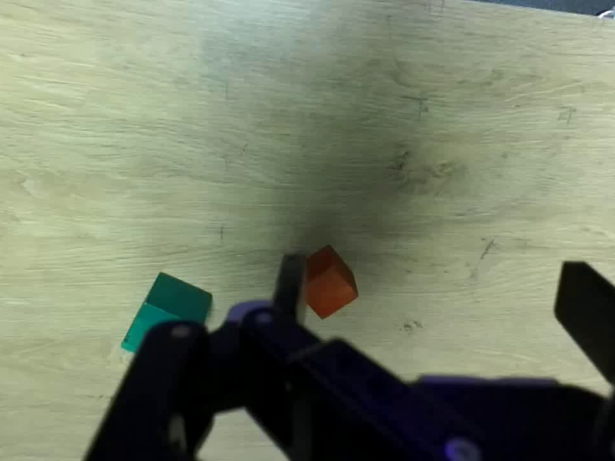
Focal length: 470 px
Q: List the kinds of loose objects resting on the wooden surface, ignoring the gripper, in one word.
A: Blocks
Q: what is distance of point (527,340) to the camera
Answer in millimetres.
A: 473 mm
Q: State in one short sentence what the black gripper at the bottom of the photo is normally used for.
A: It is used for grasping and moving objects.
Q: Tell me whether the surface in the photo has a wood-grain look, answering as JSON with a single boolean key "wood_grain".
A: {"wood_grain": true}
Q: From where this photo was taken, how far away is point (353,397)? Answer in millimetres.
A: 83 mm
